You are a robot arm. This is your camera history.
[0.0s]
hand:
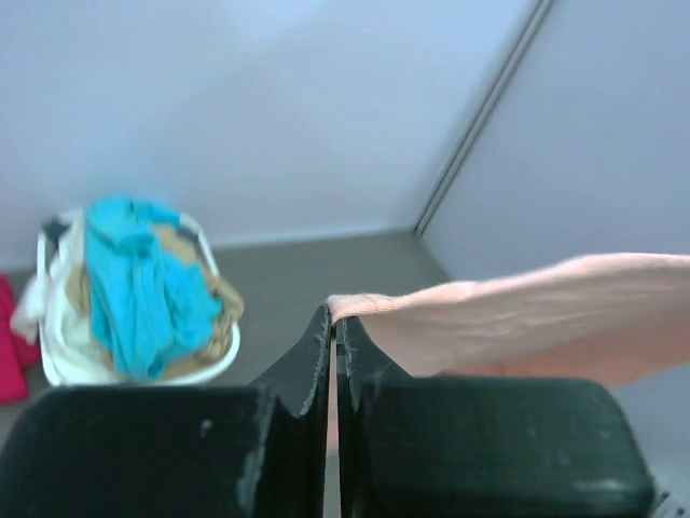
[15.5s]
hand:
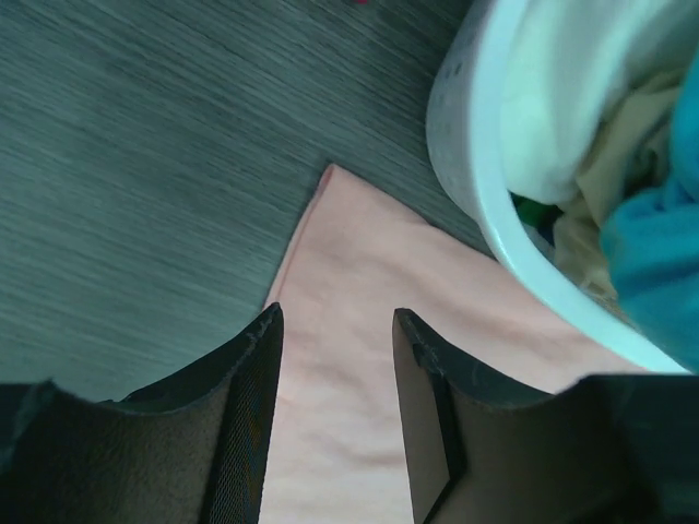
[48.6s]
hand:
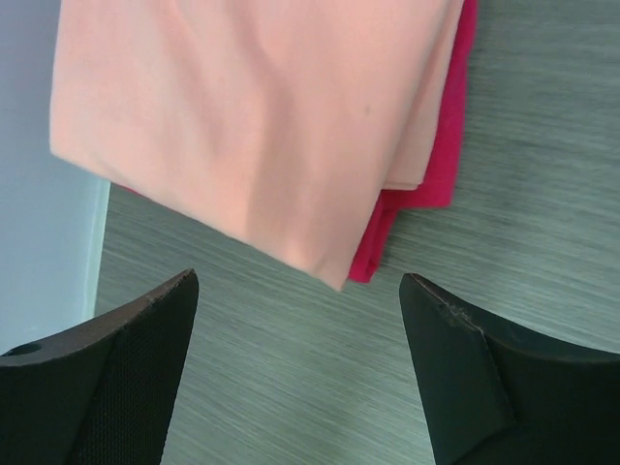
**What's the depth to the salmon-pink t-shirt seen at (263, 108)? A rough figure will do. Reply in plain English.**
It's roughly 193 millimeters from the lens.

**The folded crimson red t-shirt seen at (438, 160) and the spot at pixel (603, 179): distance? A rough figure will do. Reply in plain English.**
My estimate is 82 millimeters.

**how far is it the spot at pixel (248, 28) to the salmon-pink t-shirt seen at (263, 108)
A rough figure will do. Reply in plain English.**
Straight line: 41 millimeters.

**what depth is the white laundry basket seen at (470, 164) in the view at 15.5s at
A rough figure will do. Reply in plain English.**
Roughly 130 millimeters from the viewpoint.

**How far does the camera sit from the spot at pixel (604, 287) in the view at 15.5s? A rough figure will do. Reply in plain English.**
198 millimeters, roughly.

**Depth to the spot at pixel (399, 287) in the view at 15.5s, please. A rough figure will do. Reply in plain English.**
I'd say 228 millimeters.

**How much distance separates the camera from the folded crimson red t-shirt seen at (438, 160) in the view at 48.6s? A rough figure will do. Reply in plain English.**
That's 207 millimeters.

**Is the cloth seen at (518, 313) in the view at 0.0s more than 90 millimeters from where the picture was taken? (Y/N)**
Y.

